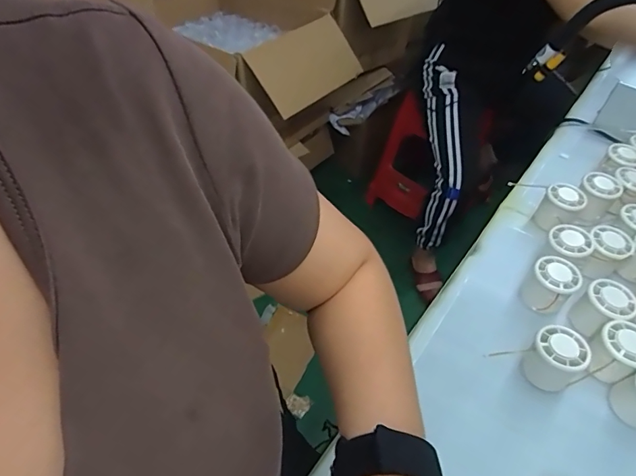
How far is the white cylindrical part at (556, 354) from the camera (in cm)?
48.5
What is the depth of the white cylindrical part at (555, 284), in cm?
55.2
